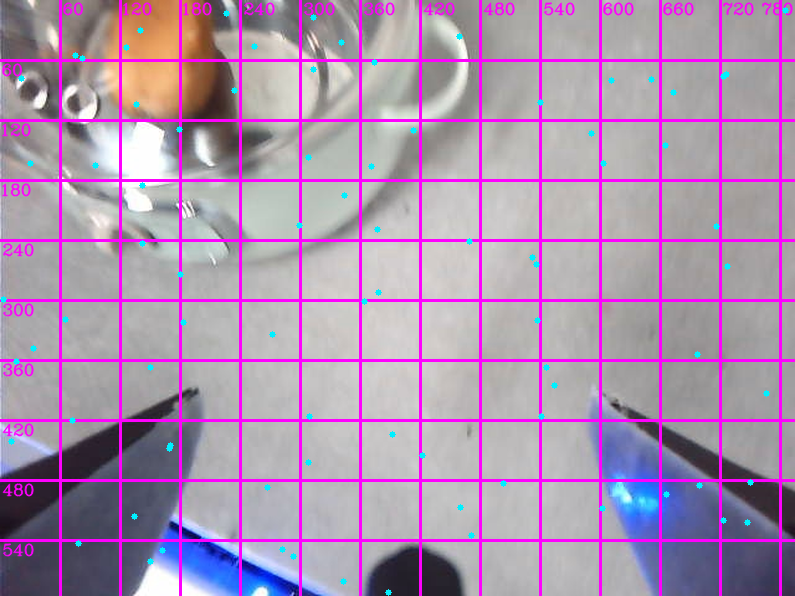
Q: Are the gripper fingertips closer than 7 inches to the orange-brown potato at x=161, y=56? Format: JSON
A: {"answer": false}
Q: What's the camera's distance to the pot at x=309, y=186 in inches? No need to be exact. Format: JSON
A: {"answer_in": 12}
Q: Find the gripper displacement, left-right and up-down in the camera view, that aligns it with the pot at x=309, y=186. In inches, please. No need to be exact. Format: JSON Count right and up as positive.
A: {"right_in": -2, "up_in": 1}
